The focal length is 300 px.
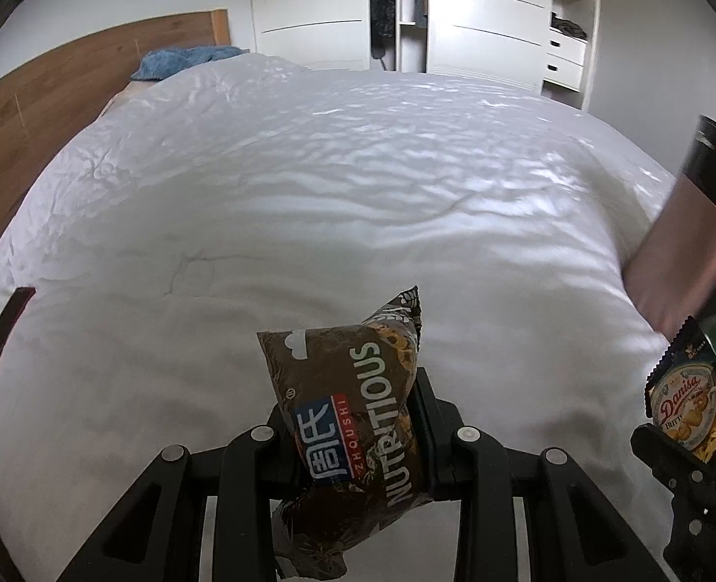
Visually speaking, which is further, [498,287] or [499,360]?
[498,287]

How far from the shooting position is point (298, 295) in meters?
0.23

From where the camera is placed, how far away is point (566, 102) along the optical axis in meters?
1.51

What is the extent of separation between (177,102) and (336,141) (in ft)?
1.80

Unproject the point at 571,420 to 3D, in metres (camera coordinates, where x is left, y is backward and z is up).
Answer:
(-0.139, -0.149, -0.084)

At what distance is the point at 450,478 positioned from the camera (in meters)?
0.06

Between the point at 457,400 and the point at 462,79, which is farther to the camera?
the point at 462,79

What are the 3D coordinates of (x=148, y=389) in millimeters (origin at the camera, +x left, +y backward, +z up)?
(150, -171, -68)

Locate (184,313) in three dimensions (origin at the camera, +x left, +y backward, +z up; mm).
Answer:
(140, -218, -18)

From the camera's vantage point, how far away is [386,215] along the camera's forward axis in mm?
297

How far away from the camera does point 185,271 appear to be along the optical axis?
25.0 centimetres

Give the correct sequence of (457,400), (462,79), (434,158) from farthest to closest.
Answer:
(462,79)
(434,158)
(457,400)

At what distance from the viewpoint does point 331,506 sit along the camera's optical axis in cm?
6.1

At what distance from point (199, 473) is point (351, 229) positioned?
24.8 centimetres

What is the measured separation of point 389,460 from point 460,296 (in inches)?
7.16

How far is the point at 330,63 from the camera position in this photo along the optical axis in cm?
154.3

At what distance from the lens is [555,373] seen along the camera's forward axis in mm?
176

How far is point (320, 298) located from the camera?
0.749 feet

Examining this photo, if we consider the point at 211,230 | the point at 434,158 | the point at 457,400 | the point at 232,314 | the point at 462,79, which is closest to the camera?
the point at 457,400

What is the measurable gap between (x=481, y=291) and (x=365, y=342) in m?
0.18

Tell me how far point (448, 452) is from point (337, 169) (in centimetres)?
35.6

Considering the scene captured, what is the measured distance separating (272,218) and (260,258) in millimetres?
58

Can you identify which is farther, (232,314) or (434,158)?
(434,158)
